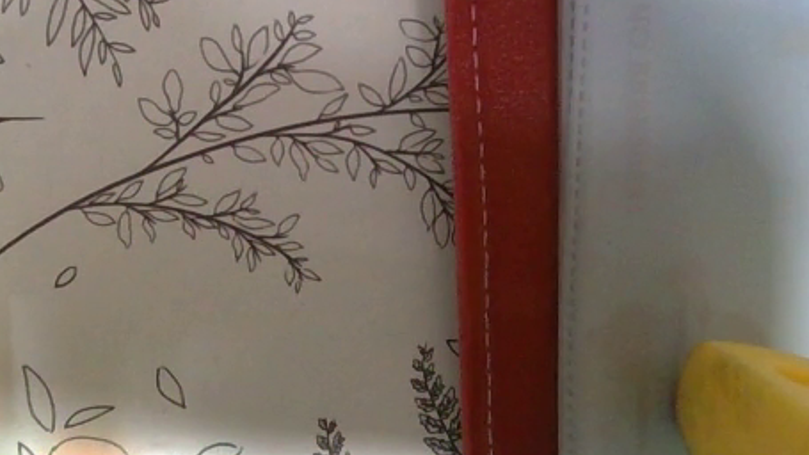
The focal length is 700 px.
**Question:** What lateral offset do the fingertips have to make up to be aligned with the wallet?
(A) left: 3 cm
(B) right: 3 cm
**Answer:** (B) right: 3 cm

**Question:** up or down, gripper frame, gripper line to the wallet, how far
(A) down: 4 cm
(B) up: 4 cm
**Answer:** (B) up: 4 cm

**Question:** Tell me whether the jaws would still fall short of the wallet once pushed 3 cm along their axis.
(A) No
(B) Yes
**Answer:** (A) No

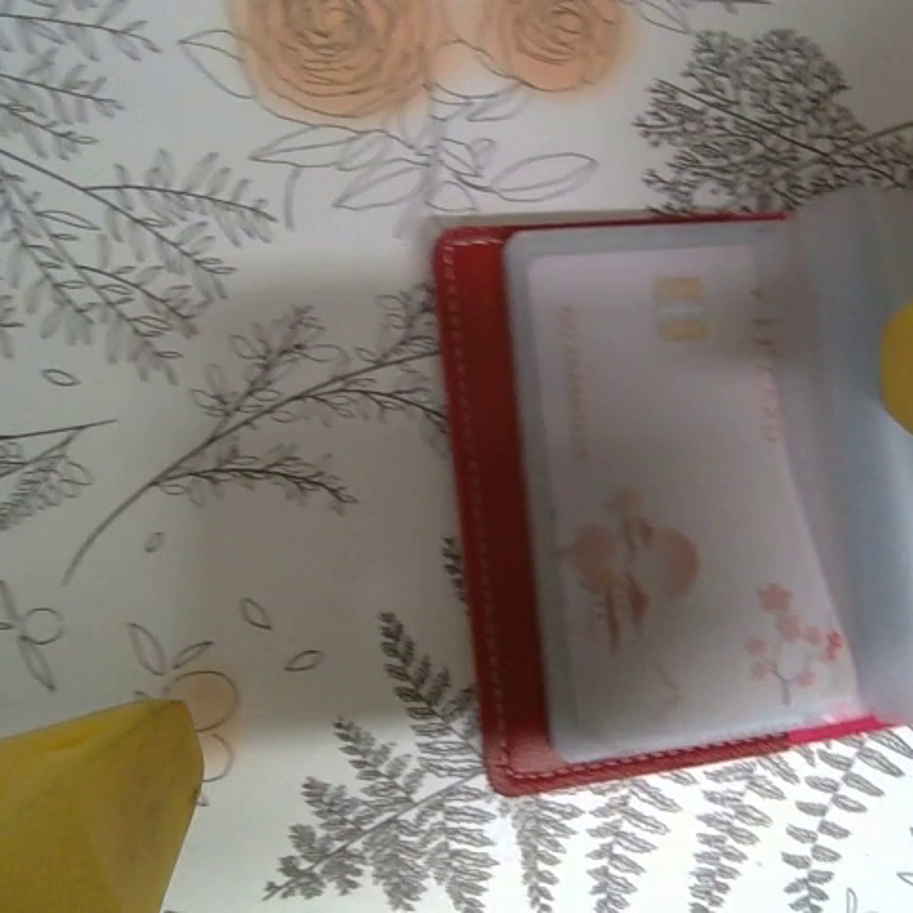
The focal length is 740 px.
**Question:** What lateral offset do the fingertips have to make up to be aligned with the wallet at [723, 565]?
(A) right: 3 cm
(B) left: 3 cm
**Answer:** (A) right: 3 cm

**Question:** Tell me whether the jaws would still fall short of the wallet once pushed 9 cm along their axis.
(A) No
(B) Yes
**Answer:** (A) No

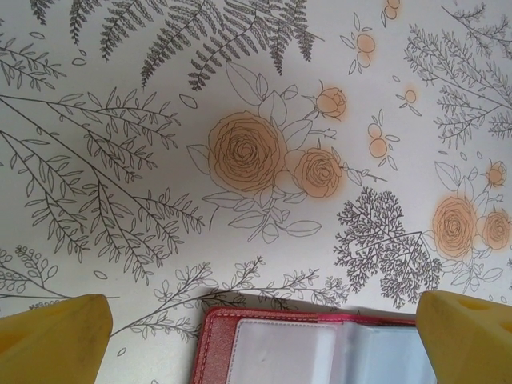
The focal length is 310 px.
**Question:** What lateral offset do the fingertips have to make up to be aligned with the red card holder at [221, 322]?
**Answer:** left: 2 cm

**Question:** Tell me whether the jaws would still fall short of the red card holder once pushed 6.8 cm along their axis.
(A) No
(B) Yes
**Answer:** (A) No

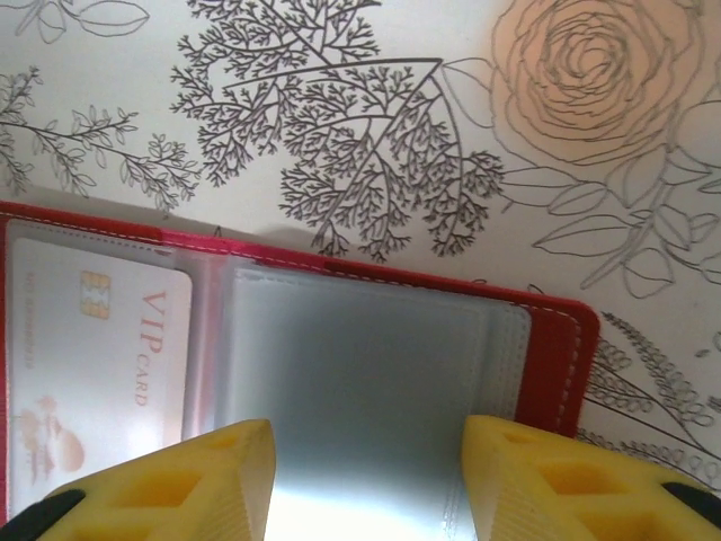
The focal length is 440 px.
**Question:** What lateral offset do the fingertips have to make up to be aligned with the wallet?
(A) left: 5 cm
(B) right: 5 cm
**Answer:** (A) left: 5 cm

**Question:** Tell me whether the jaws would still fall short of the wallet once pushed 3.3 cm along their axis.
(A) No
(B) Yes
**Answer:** (A) No

